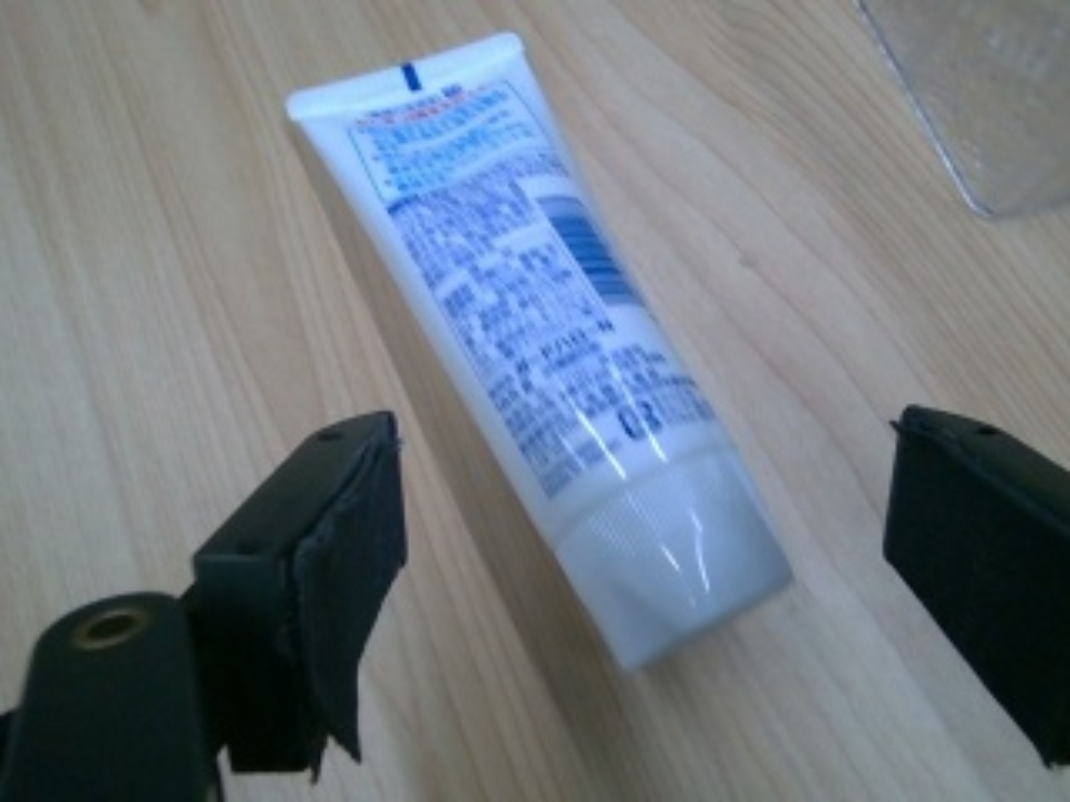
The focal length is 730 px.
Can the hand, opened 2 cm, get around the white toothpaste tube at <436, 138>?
no
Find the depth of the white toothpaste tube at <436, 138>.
16.9 cm
